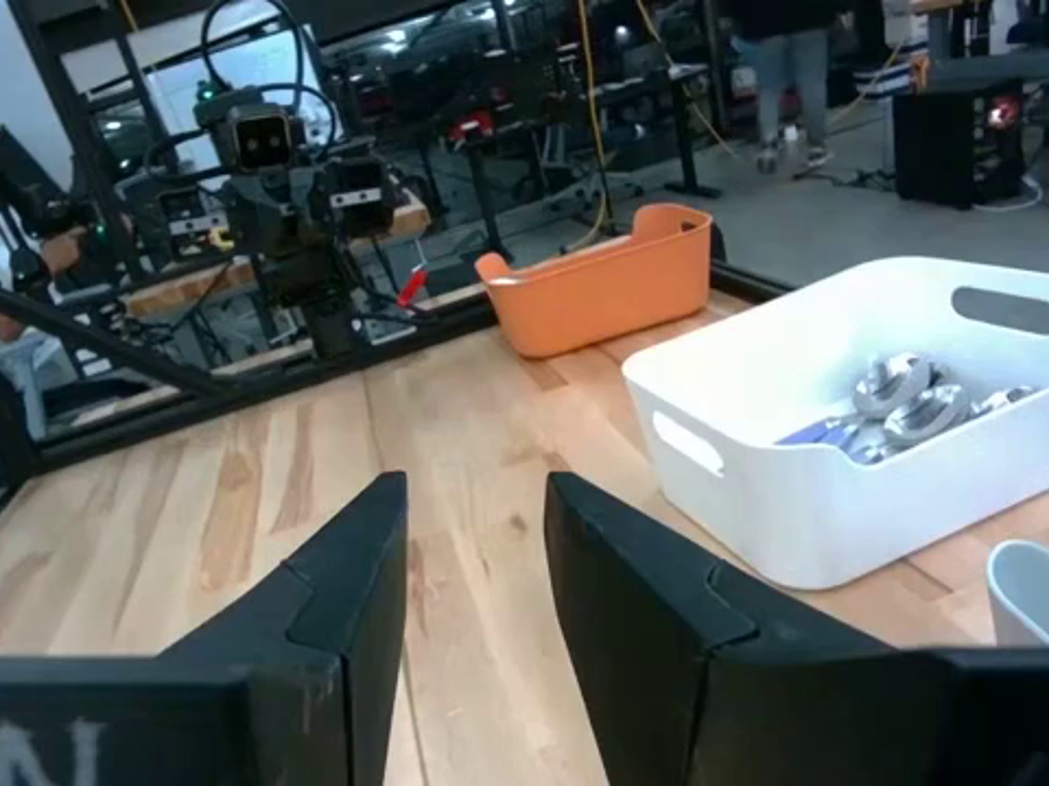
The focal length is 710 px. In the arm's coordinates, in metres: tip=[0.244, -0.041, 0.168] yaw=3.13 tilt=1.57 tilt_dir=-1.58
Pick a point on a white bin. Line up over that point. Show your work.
White bin: at (818, 516)
Spot straight below the gripper: below the image
Error right in the image ≈ 0.118 m
Error up in the image ≈ 0.154 m
Image right, in the arm's axes = (cos(yaw), sin(yaw)) = (cos(3.13), sin(3.13)) = (-1.000, 0.012)
Image up, in the arm's axes = (-sin(yaw), cos(yaw)) = (-0.012, -1.000)
Move = error right × image right + error up × image up = 0.118 × (-1.000, 0.012) + 0.154 × (-0.012, -1.000) = (-0.120, -0.153) m
Goal = tip + move = (0.244, -0.041) + (-0.120, -0.153) = (0.124, -0.194) m
Length of the move = √((-0.120)² + (-0.153)²) = 0.194 m
Lined up already (within 0.02 m)? 0.194 ≥ 0.02, so no
